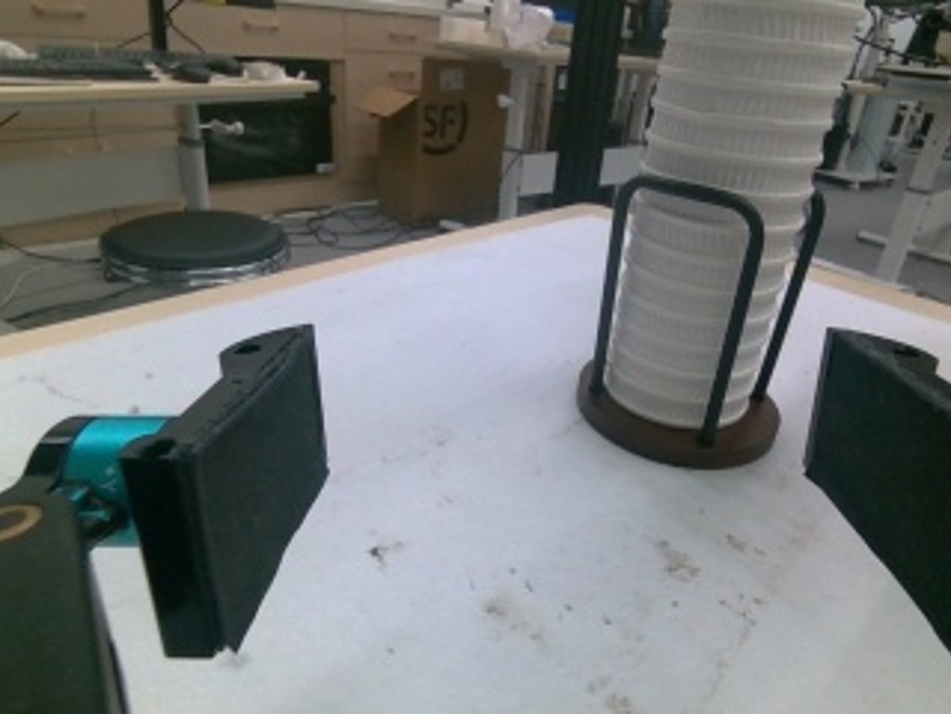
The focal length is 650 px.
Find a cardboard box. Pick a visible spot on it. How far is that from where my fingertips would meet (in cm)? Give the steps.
Where the fingertips would meet: pixel (563, 399), depth ~ 11.4 cm
Cardboard box: pixel (441, 126), depth ~ 257.9 cm
Ahead = object depth - fingertip depth = 257.9 - 11.4 = 246.5 cm
Right of the fingertips ~ -27.9 cm
Down from the fingertips ~ -92.7 cm
Straight-line distance = sqrt(ahead**2 + right**2 + down**2) = sqrt(246.5**2 + (-27.9)**2 + (-92.7)**2) = 264.8 cm
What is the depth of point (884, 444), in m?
0.084
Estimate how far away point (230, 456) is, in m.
0.072
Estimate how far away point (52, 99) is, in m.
1.130
